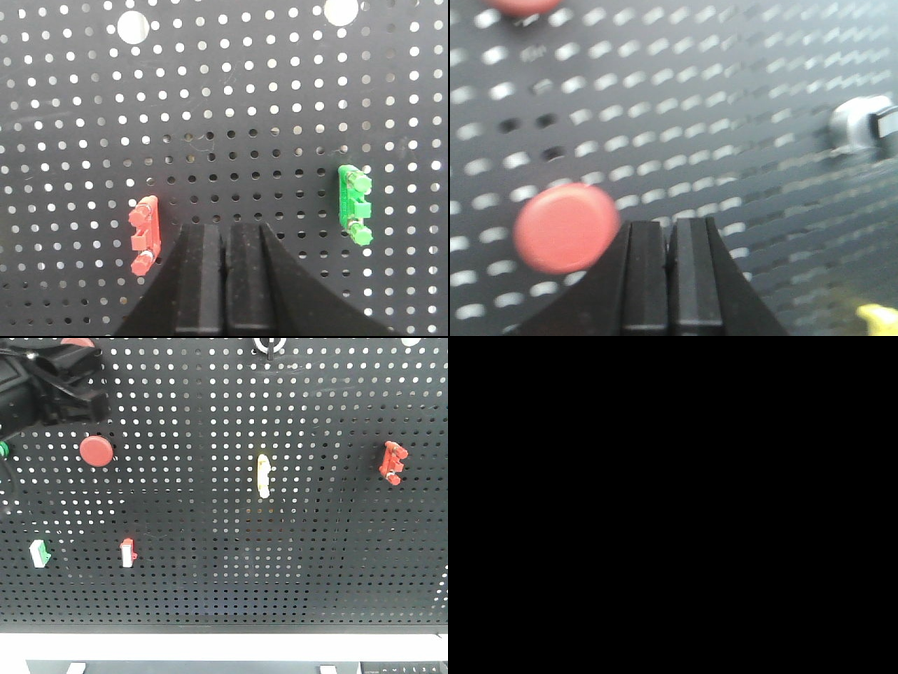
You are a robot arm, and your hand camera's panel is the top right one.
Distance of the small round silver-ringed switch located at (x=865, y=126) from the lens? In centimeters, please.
Estimated at 24.2cm.
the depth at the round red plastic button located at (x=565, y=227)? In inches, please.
I'd estimate 6.1in.
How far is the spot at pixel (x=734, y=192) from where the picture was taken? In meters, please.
Estimated at 0.217m.
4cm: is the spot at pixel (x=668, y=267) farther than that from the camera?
yep
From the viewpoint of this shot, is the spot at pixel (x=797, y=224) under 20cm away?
nope
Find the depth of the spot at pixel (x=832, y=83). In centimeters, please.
It's about 24.3cm away.
